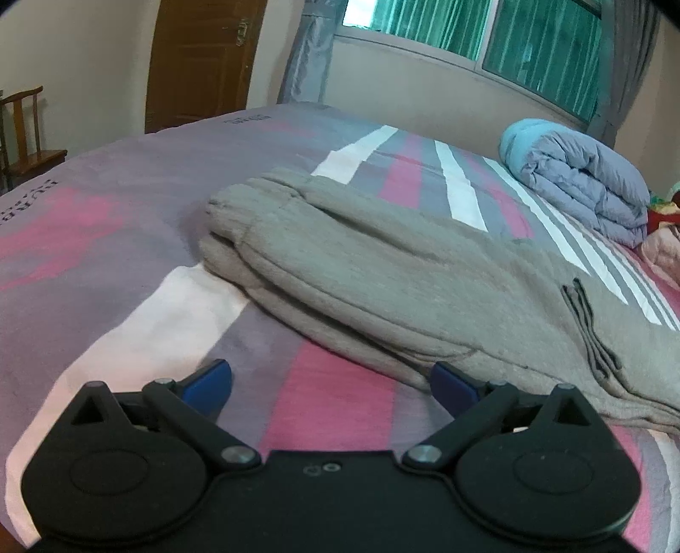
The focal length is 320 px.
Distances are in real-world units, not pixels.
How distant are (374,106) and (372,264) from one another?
1612mm

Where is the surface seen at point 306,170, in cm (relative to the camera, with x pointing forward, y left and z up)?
(42.0, 3.9, 16.2)

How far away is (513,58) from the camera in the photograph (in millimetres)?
1219

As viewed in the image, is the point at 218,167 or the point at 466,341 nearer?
the point at 466,341

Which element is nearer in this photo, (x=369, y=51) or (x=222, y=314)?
(x=222, y=314)

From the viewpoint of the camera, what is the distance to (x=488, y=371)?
15.4 centimetres

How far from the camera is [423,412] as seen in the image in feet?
0.498

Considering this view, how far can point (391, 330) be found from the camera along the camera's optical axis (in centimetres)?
16.5

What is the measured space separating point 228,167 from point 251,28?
1639 millimetres

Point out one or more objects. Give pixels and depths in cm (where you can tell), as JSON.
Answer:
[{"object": "window", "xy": [488, 47]}, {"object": "grey pants", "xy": [404, 273], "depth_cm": 20.6}]

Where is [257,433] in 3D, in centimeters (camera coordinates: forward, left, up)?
(12.8, 3.4, -6.5)

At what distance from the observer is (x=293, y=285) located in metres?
0.179

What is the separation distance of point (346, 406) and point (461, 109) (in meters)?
1.750

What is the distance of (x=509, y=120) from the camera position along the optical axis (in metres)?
1.372

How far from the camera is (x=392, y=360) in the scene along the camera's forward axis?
170mm

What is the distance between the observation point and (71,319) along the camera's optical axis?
0.141 m

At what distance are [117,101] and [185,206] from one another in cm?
204.4

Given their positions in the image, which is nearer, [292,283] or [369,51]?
[292,283]
